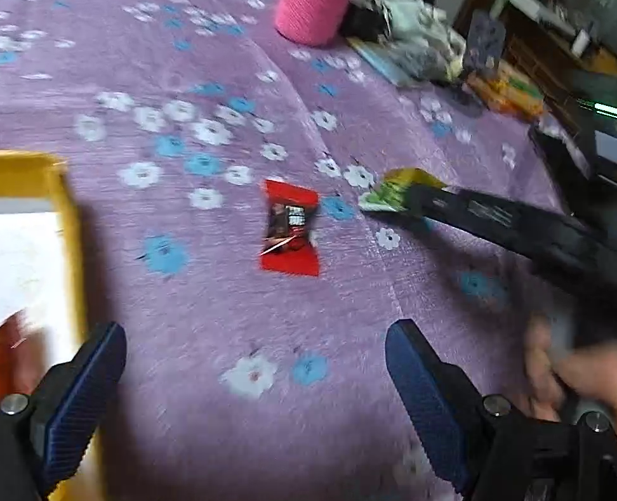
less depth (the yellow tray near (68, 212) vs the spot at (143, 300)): The yellow tray near (68, 212).
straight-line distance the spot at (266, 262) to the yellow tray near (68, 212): 115 mm.
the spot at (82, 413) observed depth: 74 mm.
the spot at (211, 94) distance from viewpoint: 279 mm.
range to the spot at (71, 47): 289 mm.
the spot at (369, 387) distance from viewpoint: 207 mm.
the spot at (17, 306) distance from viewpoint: 158 mm.
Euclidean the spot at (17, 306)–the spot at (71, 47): 274 mm.
